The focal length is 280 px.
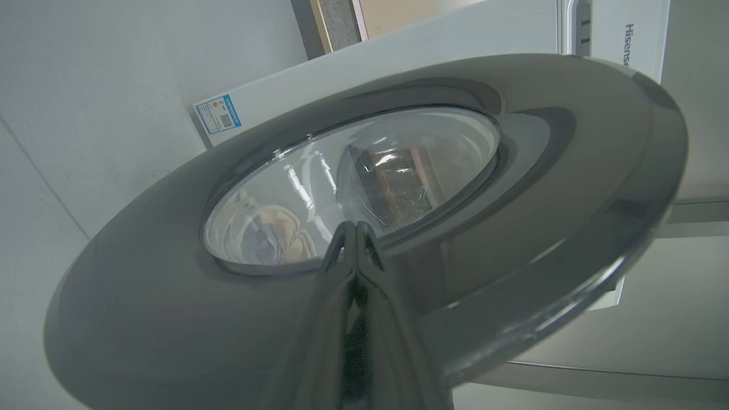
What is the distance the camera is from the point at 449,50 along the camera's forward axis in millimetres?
400

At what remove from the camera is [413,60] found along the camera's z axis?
16.54 inches

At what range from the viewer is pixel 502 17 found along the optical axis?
0.359m

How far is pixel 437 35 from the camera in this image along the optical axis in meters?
0.395

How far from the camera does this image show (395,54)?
1.392 ft
